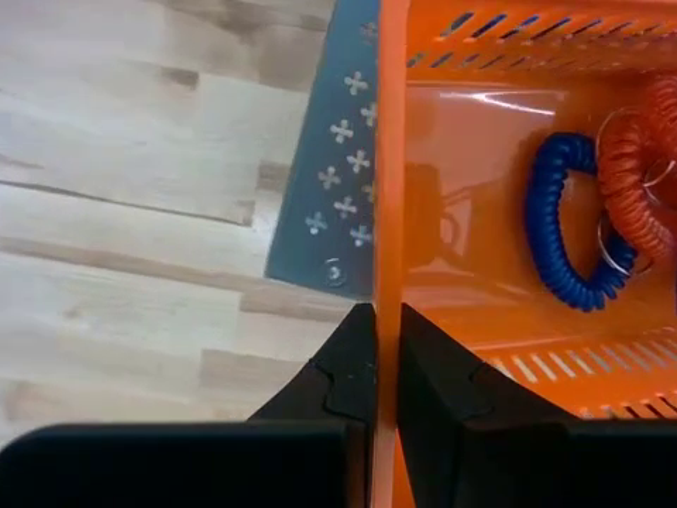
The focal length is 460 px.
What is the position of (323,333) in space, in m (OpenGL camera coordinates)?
(-0.010, -0.054, -0.315)

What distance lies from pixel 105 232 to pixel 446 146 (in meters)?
0.22

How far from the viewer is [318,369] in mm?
73

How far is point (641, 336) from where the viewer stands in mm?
216

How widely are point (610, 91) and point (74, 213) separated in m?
0.30

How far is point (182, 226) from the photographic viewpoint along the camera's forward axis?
0.30m

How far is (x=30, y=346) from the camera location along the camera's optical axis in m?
0.31

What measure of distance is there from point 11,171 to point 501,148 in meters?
0.28

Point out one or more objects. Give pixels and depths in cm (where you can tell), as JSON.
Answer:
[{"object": "red-orange basket", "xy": [560, 212]}, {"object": "grey perforated tray", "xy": [330, 184], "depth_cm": 16.1}]

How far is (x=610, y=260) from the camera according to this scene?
0.651 feet

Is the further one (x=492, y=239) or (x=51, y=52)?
(x=51, y=52)

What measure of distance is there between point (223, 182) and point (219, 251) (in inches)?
1.76

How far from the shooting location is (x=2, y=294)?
30.1 cm

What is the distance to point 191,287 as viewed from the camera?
305 mm

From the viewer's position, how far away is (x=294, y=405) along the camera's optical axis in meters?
0.06

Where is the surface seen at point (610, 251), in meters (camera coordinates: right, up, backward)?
(0.120, 0.001, -0.200)

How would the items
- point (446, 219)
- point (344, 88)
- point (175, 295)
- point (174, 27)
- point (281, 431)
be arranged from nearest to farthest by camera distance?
point (281, 431) < point (344, 88) < point (446, 219) < point (174, 27) < point (175, 295)

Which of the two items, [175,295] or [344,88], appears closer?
[344,88]
